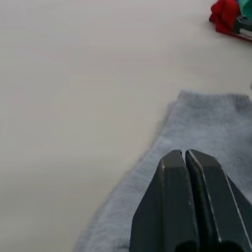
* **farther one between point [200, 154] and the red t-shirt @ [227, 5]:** the red t-shirt @ [227, 5]
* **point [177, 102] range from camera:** 23.0 cm
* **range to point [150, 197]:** 6.9 cm
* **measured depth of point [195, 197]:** 6.9 cm
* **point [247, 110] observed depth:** 22.3 cm
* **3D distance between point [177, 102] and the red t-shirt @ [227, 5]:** 18.7 cm
